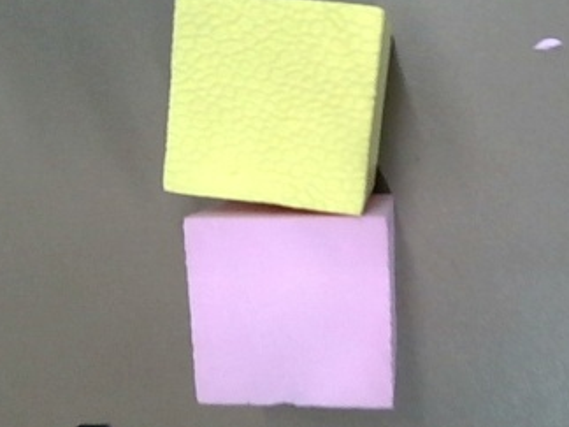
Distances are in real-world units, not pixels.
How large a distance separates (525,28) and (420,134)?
54 millimetres

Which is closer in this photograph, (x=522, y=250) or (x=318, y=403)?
(x=318, y=403)

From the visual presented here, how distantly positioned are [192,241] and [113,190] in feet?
0.258

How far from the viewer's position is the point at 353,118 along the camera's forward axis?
0.195 m

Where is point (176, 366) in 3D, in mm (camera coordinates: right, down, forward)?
(-43, 62, 284)

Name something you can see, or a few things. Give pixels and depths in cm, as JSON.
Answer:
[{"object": "pink cube", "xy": [294, 306], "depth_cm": 21.0}, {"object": "yellow cube", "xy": [274, 101], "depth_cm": 19.9}]

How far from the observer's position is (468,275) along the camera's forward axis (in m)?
0.256

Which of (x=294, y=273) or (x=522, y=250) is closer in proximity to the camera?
(x=294, y=273)

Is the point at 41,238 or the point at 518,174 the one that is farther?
the point at 41,238

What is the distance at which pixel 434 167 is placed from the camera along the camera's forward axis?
0.253m

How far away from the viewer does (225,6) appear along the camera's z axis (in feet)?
0.648

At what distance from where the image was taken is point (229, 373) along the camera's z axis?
0.711ft

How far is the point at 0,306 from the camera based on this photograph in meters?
0.295

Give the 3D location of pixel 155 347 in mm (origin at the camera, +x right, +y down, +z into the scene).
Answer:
(-52, 54, 285)

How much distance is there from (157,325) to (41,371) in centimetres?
5.5

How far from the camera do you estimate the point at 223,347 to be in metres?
0.216

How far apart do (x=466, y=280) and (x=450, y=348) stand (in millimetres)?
28

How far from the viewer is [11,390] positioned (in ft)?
0.983
